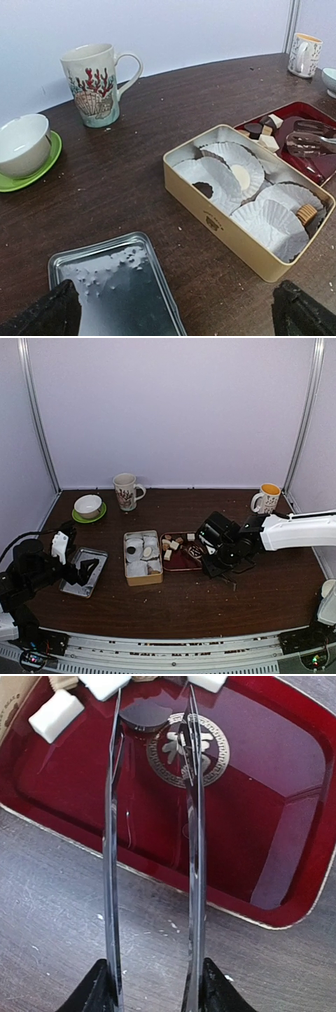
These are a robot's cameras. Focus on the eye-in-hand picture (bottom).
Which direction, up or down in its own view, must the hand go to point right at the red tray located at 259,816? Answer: Up.
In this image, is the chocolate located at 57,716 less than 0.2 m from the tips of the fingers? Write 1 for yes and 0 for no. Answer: 1
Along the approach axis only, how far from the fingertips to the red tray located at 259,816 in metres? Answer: 0.079 m.
